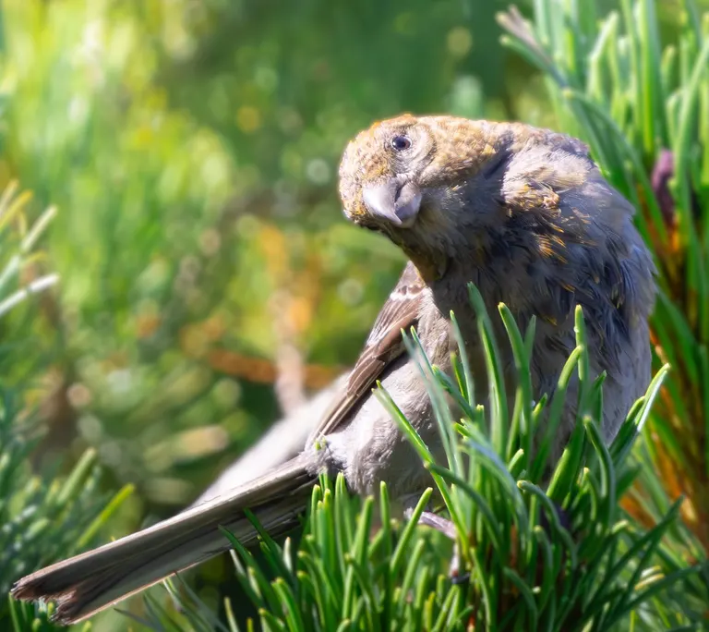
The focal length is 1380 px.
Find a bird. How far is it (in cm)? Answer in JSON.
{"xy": [446, 243], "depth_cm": 36.9}
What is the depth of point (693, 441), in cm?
35.8
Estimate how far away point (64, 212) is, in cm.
44.9
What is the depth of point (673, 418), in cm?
35.9
